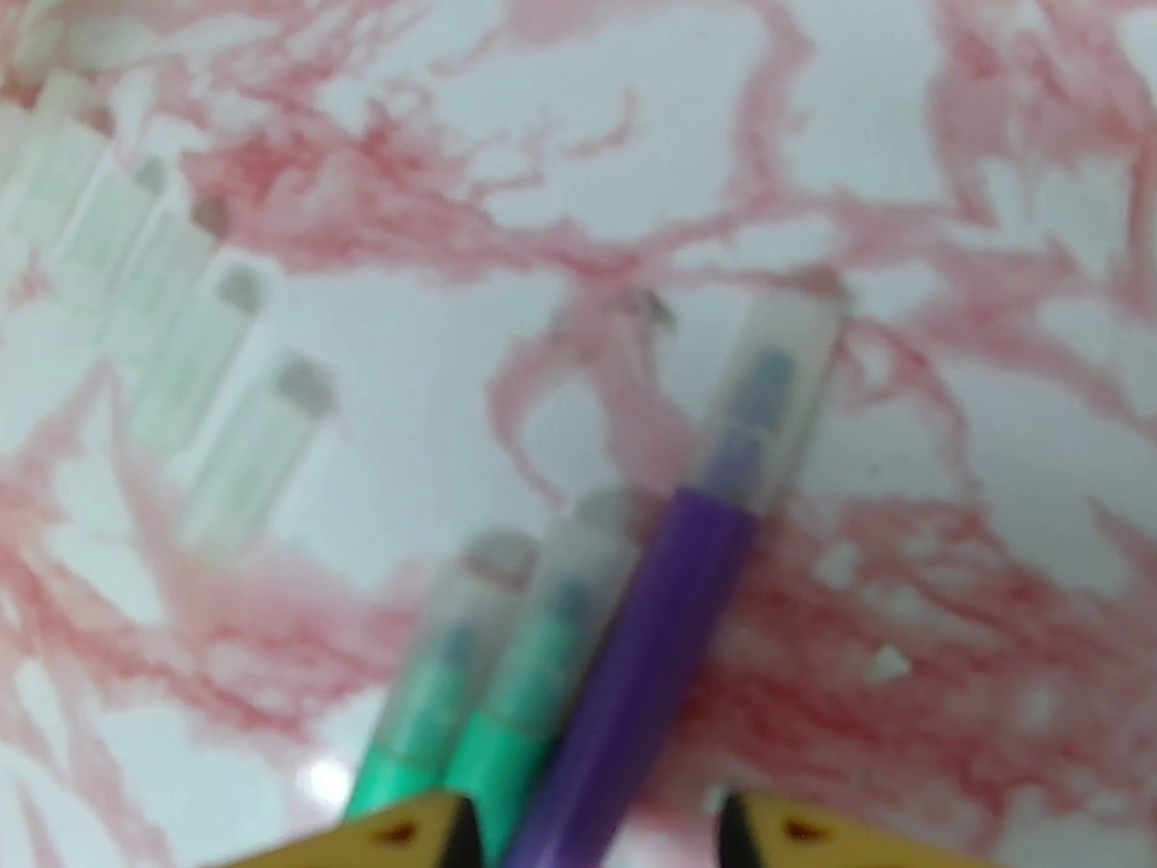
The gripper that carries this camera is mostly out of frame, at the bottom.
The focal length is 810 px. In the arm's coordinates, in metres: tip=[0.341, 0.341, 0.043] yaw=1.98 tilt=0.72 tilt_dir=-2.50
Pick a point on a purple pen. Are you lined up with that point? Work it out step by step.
Purple pen: at (649, 630)
Where the gripper would land if it went straight down: (657, 784)
Offset right in the image ~ 0.000 m
Offset up in the image ~ 0.025 m
Image right, in the arm's axes = (cos(yaw), sin(yaw)) = (cos(1.98), sin(1.98)) = (-0.398, 0.917)
Image up, in the arm's axes = (-sin(yaw), cos(yaw)) = (-0.917, -0.398)
Move = offset right * image right + offset up * image up = 0.000 * (-0.398, 0.917) + 0.025 * (-0.917, -0.398) = (-0.023, -0.010) m
Target = tip + move = (0.341, 0.341) + (-0.023, -0.010) = (0.318, 0.331) m
Distance to move = sqrt((-0.023)**2 + (-0.010)**2) = 0.025 m
Lined up (within 0.02 m)? 0.025 >= 0.02, so no
